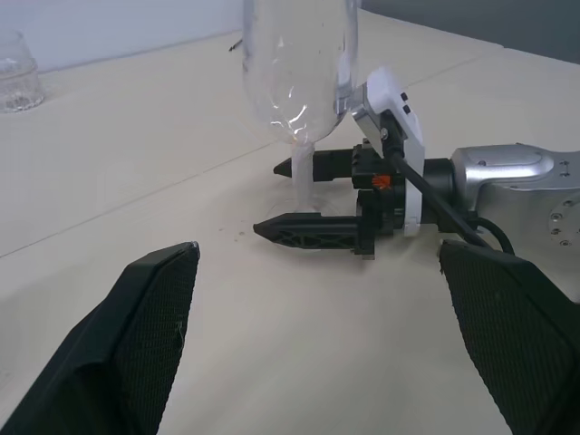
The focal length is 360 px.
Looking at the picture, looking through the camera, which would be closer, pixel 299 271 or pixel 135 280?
pixel 135 280

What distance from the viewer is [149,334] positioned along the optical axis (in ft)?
0.225

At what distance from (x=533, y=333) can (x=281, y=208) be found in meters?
0.253

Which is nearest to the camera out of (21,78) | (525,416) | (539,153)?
(525,416)

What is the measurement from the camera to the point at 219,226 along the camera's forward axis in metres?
0.296

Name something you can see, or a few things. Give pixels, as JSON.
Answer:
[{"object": "glass", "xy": [299, 73]}]

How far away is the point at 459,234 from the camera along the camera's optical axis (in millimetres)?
198

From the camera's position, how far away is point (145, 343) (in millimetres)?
67

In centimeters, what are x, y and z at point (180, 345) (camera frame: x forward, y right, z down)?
(8.4, -2.6, 3.0)

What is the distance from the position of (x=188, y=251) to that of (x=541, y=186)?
21.3 centimetres

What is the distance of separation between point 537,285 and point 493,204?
0.585 feet

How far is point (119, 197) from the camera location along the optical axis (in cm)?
33.2

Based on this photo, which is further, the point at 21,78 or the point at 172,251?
the point at 21,78

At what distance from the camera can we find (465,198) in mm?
231

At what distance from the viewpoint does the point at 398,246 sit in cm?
27.5

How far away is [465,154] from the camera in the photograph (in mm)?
234

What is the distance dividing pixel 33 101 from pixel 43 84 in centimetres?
6.9

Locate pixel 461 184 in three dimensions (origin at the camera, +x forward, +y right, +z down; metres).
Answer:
(0.231, 0.111, -0.022)
